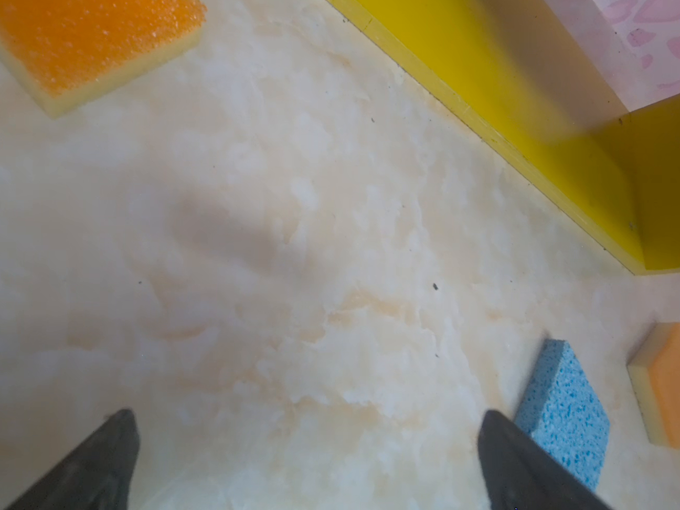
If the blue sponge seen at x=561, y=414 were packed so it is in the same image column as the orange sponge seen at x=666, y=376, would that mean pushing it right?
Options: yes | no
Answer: yes
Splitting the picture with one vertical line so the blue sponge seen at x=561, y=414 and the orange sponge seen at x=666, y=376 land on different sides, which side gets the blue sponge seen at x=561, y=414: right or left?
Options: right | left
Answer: left
